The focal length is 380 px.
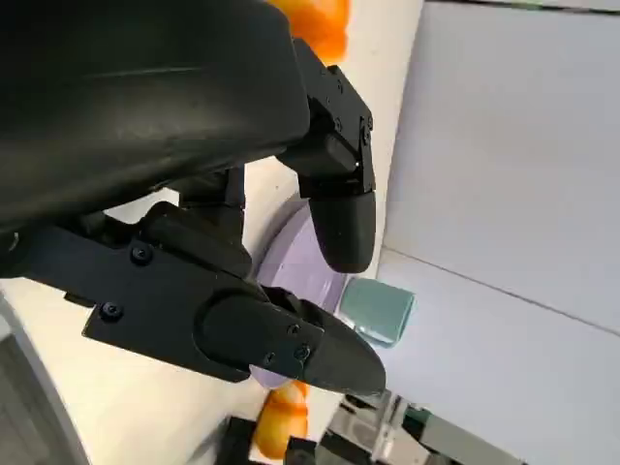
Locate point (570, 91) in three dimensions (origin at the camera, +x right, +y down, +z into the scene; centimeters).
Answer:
(31.2, -17.5, 46.2)

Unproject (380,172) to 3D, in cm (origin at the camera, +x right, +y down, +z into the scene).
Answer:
(10.0, -9.5, 59.2)

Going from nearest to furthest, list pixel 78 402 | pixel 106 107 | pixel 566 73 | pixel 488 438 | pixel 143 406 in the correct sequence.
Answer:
1. pixel 106 107
2. pixel 78 402
3. pixel 143 406
4. pixel 566 73
5. pixel 488 438

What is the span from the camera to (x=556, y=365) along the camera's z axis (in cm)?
62.9

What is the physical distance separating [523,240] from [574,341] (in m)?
0.187

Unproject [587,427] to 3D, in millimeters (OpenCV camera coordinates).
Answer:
(468, 335, 649)

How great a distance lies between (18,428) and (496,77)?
1.326m

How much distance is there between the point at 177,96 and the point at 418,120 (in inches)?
22.60

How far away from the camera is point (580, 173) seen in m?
0.491

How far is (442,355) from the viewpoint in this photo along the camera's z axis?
2.520 feet

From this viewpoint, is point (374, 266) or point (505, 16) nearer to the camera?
point (505, 16)

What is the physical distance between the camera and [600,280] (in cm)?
53.2

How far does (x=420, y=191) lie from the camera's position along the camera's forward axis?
63.3cm

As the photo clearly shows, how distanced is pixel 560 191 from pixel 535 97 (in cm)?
13.1

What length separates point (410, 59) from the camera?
0.545 m

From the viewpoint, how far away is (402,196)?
0.657 metres

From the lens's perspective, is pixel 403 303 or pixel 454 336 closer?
pixel 403 303

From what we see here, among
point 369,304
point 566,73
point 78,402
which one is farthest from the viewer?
point 369,304

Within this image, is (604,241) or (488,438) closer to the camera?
(604,241)

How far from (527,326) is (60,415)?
653 mm

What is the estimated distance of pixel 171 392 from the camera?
0.894ft

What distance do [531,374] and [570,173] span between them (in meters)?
0.372

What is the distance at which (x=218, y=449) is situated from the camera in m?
0.371
